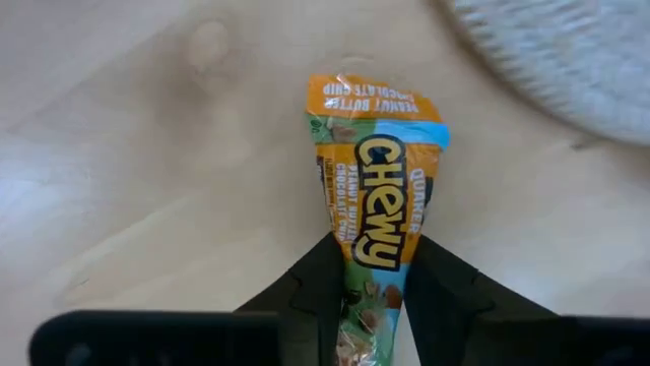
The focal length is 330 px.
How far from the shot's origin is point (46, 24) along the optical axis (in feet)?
0.324

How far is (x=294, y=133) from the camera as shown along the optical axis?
107mm

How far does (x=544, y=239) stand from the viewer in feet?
0.378

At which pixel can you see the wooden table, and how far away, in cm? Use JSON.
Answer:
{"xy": [133, 174], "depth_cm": 11.2}

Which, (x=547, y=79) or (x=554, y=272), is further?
(x=554, y=272)

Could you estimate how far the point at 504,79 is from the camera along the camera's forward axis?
9.8cm

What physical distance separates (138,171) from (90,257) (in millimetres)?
41

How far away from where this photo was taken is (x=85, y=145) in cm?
10.9

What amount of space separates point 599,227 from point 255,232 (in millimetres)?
121

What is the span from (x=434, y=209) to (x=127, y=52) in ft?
0.364

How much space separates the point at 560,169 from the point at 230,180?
110 millimetres

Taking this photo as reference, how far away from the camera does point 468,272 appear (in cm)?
7.2

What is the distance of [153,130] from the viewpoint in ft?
0.352

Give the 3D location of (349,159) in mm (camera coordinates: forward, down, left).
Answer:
(82, -7, -5)

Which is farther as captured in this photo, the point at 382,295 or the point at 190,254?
the point at 190,254

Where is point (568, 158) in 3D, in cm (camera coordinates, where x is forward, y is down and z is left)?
(10.7, -0.9, -7.9)

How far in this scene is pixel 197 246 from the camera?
0.390ft

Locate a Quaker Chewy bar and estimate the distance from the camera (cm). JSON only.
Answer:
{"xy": [371, 220], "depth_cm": 8.3}
